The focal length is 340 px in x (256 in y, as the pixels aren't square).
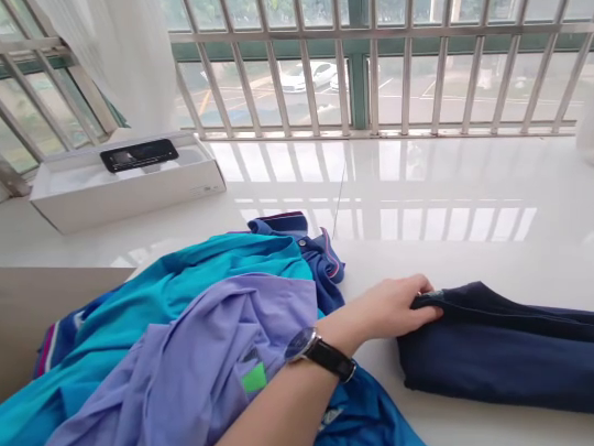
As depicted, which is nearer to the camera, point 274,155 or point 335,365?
point 335,365

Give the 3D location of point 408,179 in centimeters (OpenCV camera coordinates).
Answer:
(42.7, -21.4, 123.9)

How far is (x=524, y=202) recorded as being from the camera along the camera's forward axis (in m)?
1.196

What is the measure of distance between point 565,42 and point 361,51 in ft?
1.931

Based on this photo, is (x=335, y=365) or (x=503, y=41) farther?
(x=503, y=41)

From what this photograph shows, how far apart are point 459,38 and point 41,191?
1.133 metres

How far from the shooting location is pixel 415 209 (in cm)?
139.4

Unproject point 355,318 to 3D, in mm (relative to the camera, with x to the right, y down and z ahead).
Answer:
(61, 119, 355)

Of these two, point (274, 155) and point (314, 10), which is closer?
point (314, 10)

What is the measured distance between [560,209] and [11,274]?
1551 millimetres

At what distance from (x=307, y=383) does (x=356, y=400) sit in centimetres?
9.2

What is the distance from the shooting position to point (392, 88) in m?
0.956

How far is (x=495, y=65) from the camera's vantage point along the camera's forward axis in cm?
80.3

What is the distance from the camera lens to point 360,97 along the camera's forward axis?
1.022 metres

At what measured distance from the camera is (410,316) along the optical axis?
1.202 feet

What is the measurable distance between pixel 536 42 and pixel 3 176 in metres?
1.497

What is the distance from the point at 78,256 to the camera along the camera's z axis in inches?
31.22

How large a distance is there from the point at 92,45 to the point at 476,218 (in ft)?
5.017

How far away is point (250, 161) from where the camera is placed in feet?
4.371

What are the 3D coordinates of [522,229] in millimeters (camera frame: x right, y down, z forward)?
(947, 50, 1314)

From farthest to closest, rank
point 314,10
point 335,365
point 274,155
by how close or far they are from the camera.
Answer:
point 274,155 → point 314,10 → point 335,365

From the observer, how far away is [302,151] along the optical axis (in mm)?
1225

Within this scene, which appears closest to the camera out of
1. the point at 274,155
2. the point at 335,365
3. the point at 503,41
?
the point at 335,365
